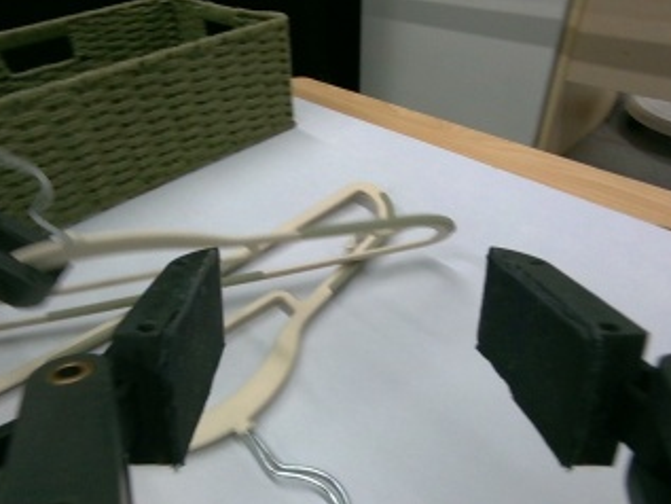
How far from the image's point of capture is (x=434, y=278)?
0.332m

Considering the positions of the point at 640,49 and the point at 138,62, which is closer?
the point at 138,62

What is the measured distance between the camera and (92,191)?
0.400 m

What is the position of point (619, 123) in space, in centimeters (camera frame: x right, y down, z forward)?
(108.5, -49.1, 180.7)

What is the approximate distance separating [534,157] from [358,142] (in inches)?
7.26

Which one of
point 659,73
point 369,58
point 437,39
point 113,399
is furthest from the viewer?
point 369,58

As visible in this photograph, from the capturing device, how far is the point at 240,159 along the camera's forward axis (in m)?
0.482

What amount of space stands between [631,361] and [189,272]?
7.9 centimetres

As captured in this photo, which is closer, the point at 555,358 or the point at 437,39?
the point at 555,358

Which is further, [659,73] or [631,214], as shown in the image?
[659,73]

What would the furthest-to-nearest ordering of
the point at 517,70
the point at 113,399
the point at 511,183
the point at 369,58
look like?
1. the point at 369,58
2. the point at 517,70
3. the point at 511,183
4. the point at 113,399

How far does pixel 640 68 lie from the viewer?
123.2 cm

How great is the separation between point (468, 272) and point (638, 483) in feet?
0.891

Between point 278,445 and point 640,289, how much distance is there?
0.840ft

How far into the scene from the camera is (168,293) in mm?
83

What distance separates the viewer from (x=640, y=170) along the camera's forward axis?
1.553 meters

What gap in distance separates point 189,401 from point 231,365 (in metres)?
0.209

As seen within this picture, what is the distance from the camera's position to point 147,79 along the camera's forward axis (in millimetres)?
394

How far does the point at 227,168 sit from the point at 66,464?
441 millimetres

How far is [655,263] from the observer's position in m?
0.332

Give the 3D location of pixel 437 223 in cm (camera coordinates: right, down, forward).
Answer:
(7.9, -2.3, 36.7)

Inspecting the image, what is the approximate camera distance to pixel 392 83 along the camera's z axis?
176.8 cm

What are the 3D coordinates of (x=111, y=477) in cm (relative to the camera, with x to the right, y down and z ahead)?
(-2.5, 2.5, 5.0)
